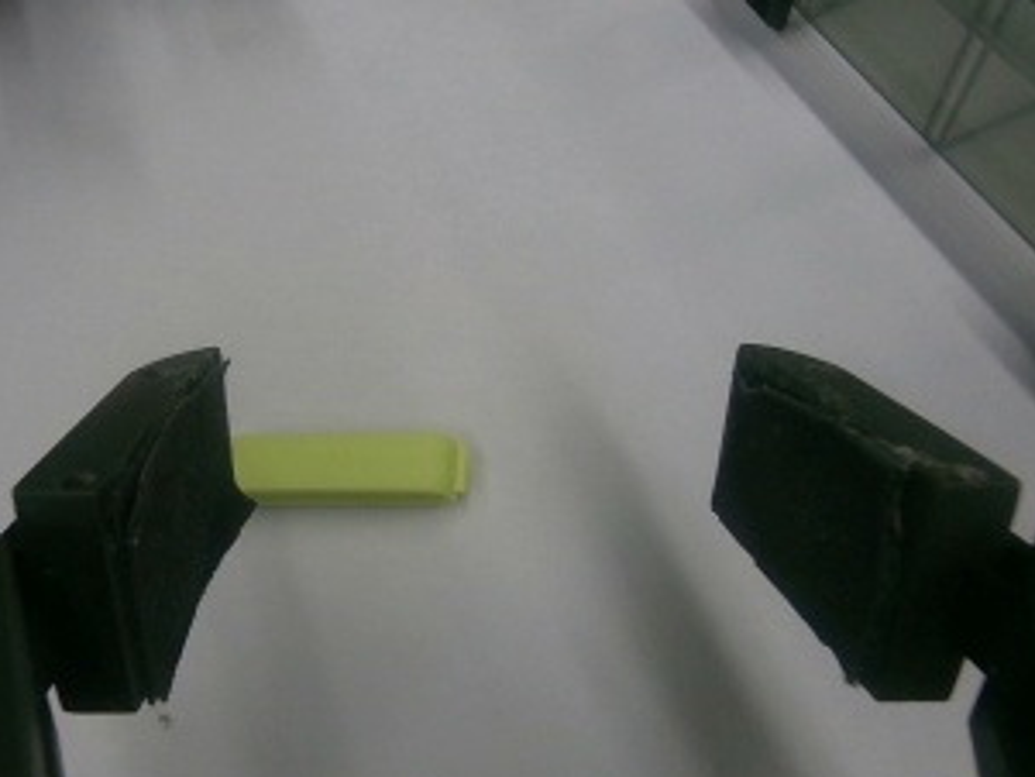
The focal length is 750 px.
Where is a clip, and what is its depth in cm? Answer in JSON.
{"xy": [349, 465], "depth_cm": 15.4}
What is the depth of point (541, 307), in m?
0.17
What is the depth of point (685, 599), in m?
0.14
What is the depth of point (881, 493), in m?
0.07
